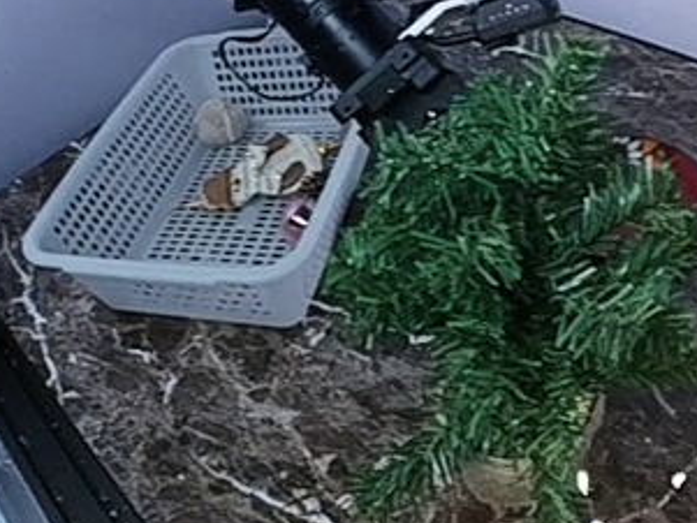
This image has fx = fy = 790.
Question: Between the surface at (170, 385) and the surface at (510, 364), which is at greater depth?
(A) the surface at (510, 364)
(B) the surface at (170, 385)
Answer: B

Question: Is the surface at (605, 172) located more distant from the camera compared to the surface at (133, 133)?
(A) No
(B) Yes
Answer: A

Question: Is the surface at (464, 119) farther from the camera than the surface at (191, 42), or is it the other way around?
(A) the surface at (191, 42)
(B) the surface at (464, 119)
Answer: A

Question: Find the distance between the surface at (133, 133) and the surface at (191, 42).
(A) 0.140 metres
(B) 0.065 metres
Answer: A

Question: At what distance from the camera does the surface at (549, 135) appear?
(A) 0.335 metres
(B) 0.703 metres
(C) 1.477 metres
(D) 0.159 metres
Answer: A

